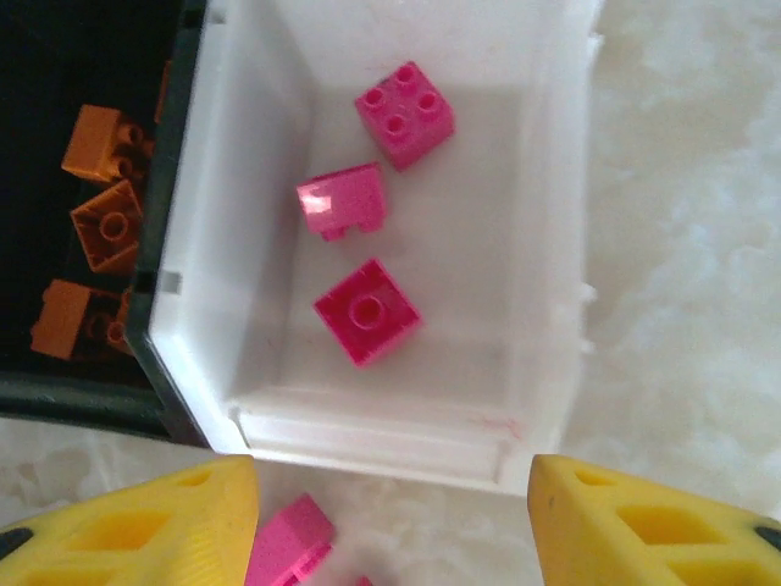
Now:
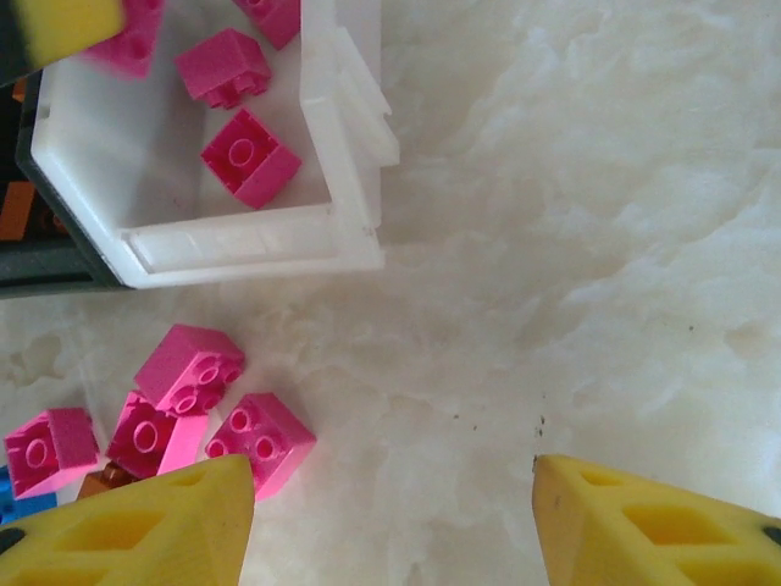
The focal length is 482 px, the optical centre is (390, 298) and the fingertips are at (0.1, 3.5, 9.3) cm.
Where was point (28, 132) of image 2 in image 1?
[145, 301]
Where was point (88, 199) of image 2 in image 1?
[204, 377]
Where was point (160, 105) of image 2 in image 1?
[268, 230]
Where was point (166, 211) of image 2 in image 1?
[261, 357]
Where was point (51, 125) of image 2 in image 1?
[181, 300]
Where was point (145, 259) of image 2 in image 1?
[248, 434]
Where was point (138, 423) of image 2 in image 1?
out of view
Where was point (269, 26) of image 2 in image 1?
[401, 155]
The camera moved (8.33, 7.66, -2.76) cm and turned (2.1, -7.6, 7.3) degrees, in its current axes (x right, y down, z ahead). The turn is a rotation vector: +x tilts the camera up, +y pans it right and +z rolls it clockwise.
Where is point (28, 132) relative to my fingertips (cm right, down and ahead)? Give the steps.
Same point in image 1: (145, 301)
Lens distortion: small
With the camera's turn undone = (145, 301) rotated by (-2.1, 7.6, -7.3) degrees = (224, 344)
Parallax in y = 344 − 132 = 212 px
Pixels from centre = 344 − 298 = 46 px
Depth = (focal length × move down − pixels from centre × move ahead) ÷ parallax = (482 × 7.66 − 46 × (-2.76)) ÷ 212 = (3692.12 − (-126.96)) ÷ 212 = 3819.08 ÷ 212 = 18.0 cm
Right of the camera ≈ -13.7 cm
Down from the camera ≈ -6.3 cm
Offset = (right, down, depth) − fingertips = (-13.7, -6.3, 18.0) − (0.1, 3.5, 9.3) = (-13.8, -9.8, 8.7) cm
Would closing now pinch that exact spot? no
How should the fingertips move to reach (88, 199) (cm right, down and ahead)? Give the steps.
Same point in image 1: (204, 377)
Lens distortion: small
With the camera's turn undone = (204, 377) rotated by (-2.1, 7.6, -7.3) degrees = (285, 410)
Parallax in y = 410 − 199 = 211 px
Pixels from centre = 410 − 298 = 112 px
Depth = (focal length × move down − pixels from centre × move ahead) ÷ parallax = (482 × 7.66 − 112 × (-2.76)) ÷ 211 = (3692.12 − (-309.12)) ÷ 211 = 4001.24 ÷ 211 = 19.0 cm
Right of the camera ≈ -12.1 cm
Down from the camera ≈ -3.9 cm
Offset = (right, down, depth) − fingertips = (-12.1, -3.9, 19.0) − (0.1, 3.5, 9.3) = (-12.2, -7.4, 9.7) cm
Would closing now pinch that exact spot? no
